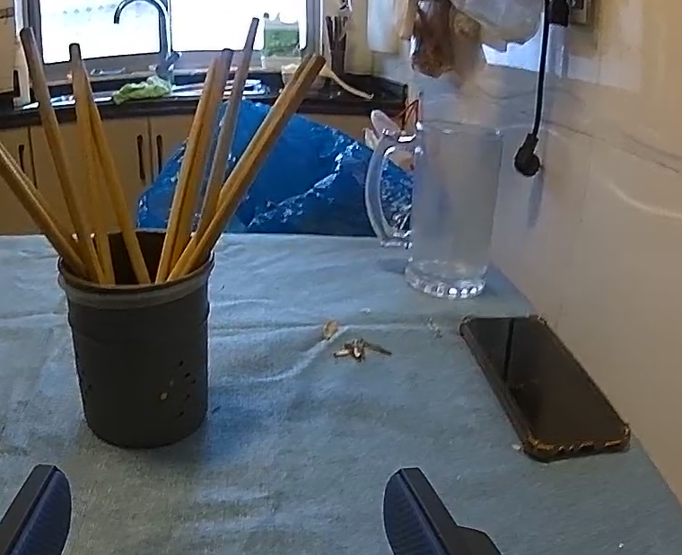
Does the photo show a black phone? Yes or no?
Yes.
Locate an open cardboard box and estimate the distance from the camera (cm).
Not visible.
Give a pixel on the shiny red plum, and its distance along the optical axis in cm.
Can't see any shiny red plum.
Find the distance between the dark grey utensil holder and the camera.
About 25.6 cm.
